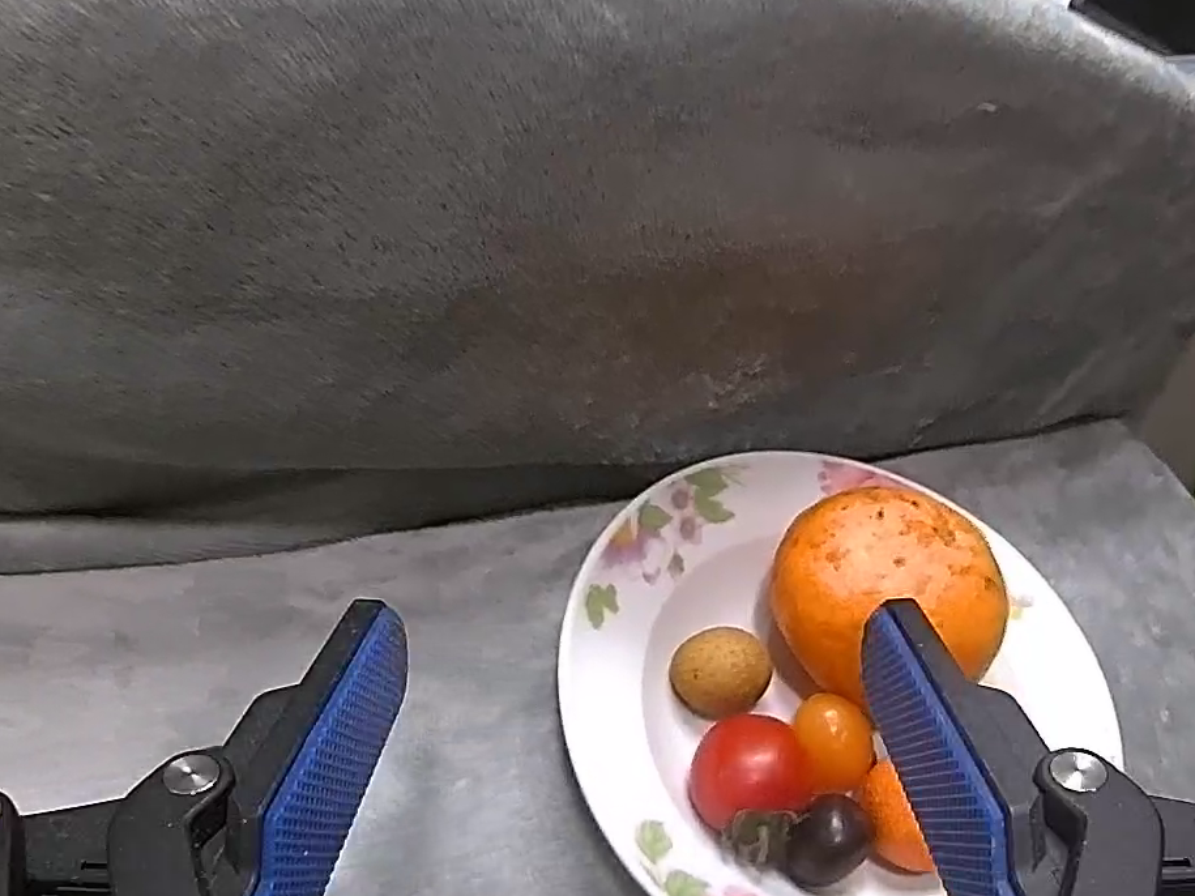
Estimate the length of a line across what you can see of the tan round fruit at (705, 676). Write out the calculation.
Actual span ≈ 2.8 cm
Edges: (671, 687), (769, 657)
Span in the image = sqrt((769 - 671)^2 + (687 - 657)^2) = 102 px
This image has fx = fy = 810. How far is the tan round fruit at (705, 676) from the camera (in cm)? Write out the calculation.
Depth = focal length * actual span / span in the image = 810 * 2.8 / 102 = 22.2 cm
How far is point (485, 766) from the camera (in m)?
0.194
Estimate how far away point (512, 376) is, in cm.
21.0
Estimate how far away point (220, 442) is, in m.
0.190
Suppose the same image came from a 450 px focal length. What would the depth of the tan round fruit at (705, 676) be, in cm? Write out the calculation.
Depth = focal length * actual span / span in the image = 450 * 2.8 / 102 = 12.4 cm
